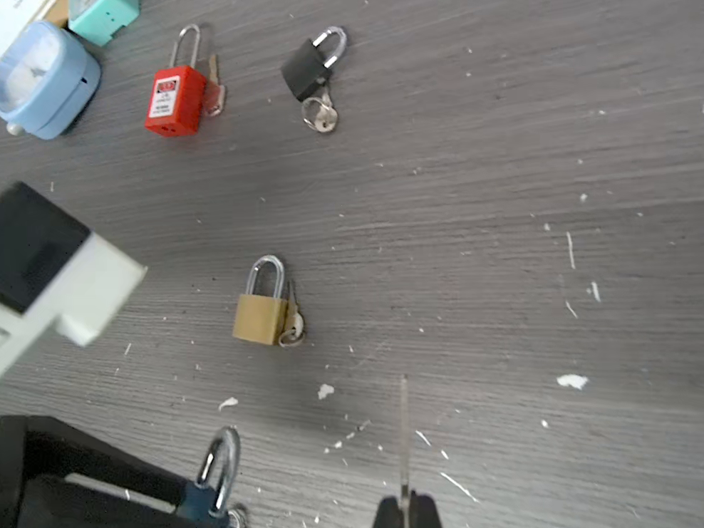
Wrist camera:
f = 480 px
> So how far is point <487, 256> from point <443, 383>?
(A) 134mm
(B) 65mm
B
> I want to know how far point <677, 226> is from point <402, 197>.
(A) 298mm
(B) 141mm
B
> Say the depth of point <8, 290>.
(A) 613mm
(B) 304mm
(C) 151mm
C
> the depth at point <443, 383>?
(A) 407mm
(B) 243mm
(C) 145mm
B
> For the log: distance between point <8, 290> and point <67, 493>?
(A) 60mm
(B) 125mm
A
